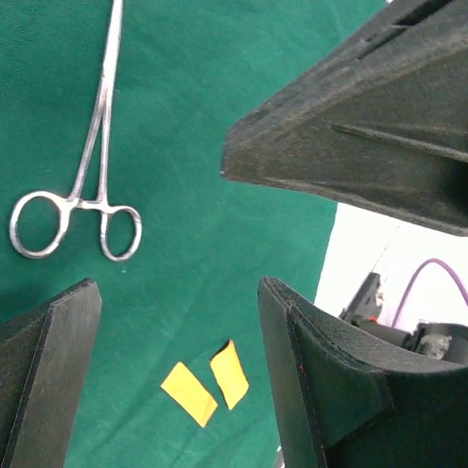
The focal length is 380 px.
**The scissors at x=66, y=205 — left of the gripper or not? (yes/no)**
Yes

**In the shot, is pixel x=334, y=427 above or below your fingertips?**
Below

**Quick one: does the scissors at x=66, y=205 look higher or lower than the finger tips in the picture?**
Higher

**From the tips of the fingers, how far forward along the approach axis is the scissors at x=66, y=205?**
0.038 meters

